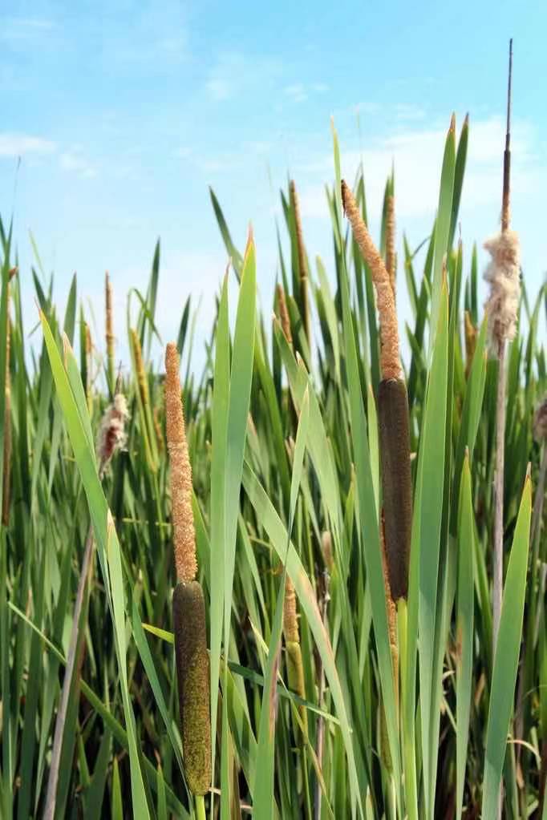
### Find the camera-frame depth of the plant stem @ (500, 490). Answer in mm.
1299 millimeters

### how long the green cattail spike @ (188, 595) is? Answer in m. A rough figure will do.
0.32 meters

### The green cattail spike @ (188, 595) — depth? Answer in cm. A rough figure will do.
95 centimeters

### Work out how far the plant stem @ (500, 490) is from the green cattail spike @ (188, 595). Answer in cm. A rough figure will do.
45 centimeters

